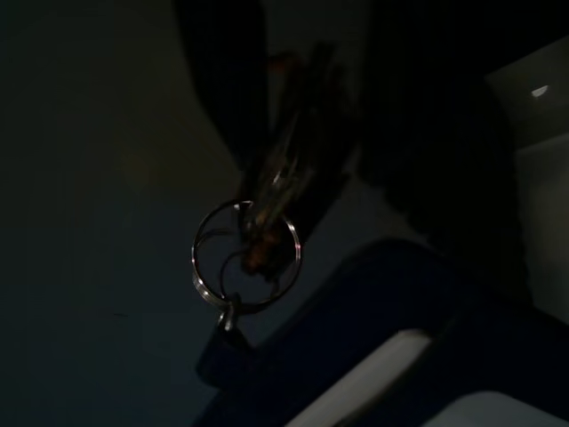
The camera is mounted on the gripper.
Determine the distance from the point at (379, 382) to the point at (356, 261).
A) 2.6 cm
B) 4.7 cm
-> A
Where along the depth axis is the point at (379, 382), counting from the camera?
A) 5.1 cm
B) 7.5 cm
C) 2.4 cm
D) 3.5 cm
-> B
What's the camera's distance to the point at (356, 261)?
A) 4.2 cm
B) 2.3 cm
C) 13.6 cm
D) 7.5 cm
-> D
